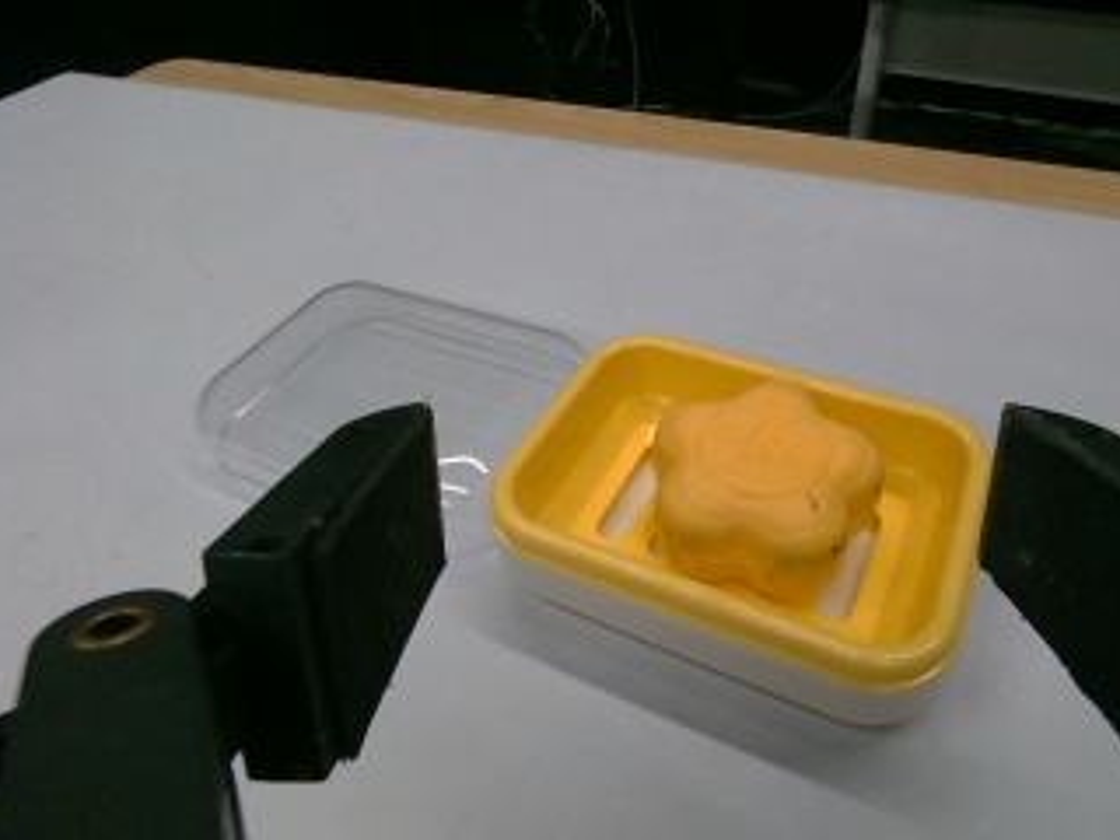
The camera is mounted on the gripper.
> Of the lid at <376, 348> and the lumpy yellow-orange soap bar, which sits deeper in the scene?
The lid
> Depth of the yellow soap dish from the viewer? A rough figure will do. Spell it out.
Seventeen centimetres
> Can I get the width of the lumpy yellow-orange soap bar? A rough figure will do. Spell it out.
Six centimetres
